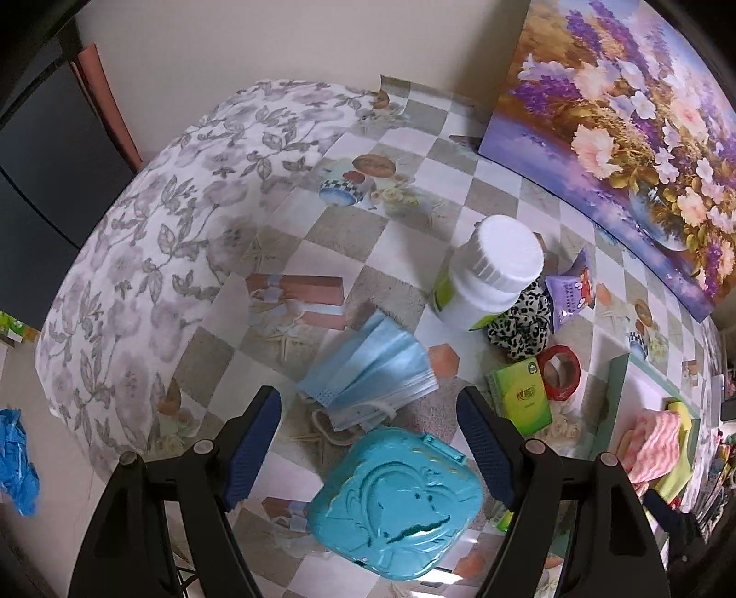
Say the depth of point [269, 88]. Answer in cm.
39.1 cm.

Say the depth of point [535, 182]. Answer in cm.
31.4 cm.

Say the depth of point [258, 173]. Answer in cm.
30.0 cm.

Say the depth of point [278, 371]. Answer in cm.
22.4 cm.

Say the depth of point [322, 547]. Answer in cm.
17.4 cm.

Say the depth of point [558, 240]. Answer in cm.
28.4 cm.

